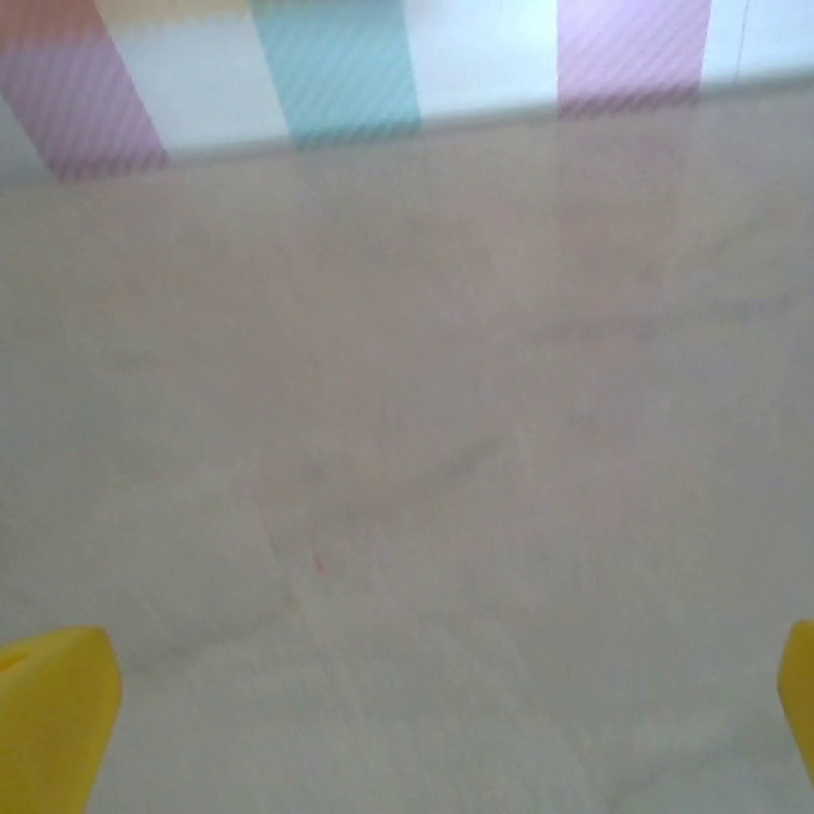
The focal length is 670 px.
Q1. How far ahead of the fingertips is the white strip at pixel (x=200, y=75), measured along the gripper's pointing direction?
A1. It's 39.1 cm.

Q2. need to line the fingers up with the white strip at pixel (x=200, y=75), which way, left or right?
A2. Left!

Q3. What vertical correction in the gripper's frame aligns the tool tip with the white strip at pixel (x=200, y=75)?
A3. You'd move 7.7 cm up.

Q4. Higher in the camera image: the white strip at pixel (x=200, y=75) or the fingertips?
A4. The white strip at pixel (x=200, y=75) is higher in the camera image.

